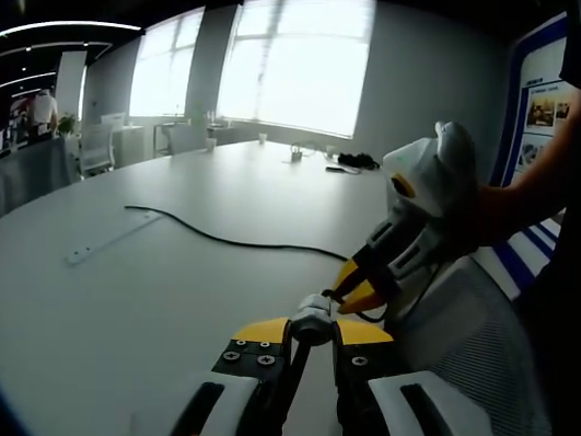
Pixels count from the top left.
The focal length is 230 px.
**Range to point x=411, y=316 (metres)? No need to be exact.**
0.31 m from the camera.

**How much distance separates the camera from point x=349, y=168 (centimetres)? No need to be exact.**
151 cm from the camera.

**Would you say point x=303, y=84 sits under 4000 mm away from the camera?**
yes

